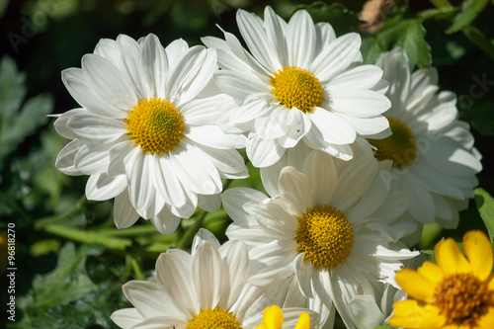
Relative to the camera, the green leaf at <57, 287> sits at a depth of two hundred sixty-five millimetres.
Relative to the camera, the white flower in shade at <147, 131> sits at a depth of two hundred twenty millimetres.
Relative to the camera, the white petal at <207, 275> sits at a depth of two hundred sixteen millimetres.
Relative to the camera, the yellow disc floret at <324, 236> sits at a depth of two hundred twenty-three millimetres.
